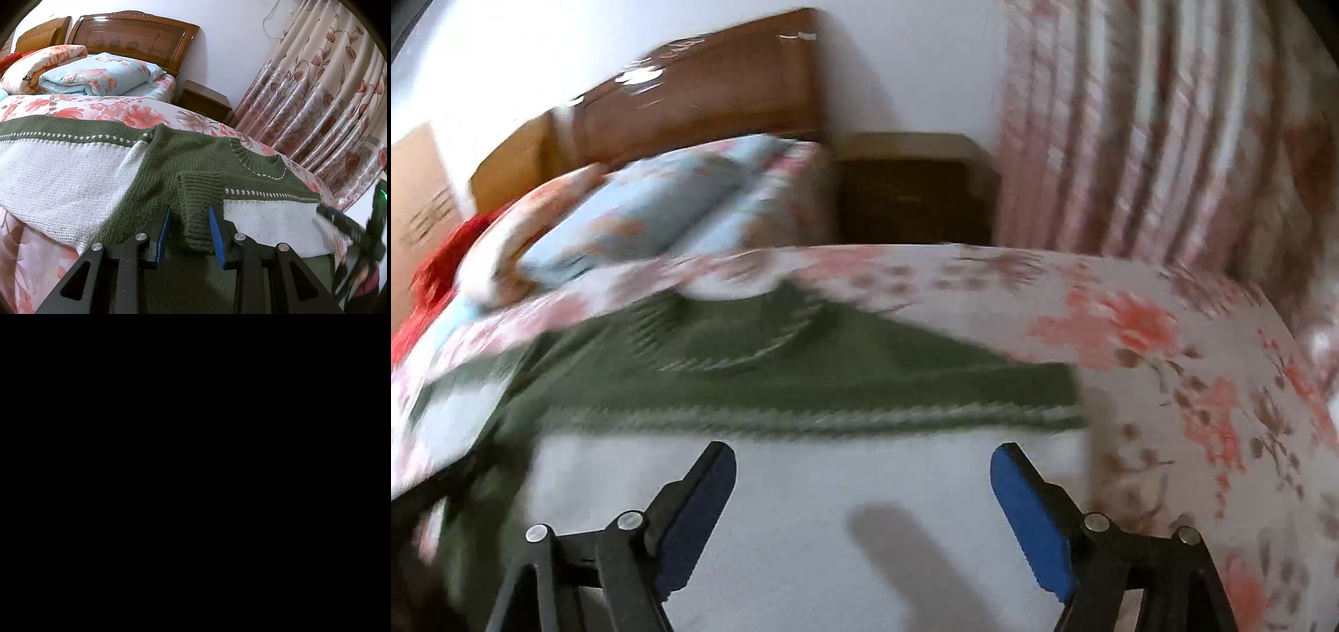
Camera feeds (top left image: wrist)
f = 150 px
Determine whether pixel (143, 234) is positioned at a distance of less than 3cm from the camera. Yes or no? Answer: no
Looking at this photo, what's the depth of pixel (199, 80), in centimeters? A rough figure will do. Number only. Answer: 136
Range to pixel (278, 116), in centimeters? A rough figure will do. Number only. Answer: 77
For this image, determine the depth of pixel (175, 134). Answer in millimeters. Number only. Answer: 201
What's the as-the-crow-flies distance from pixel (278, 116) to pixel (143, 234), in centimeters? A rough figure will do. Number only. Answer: 98
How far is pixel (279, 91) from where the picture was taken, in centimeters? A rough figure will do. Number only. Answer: 81
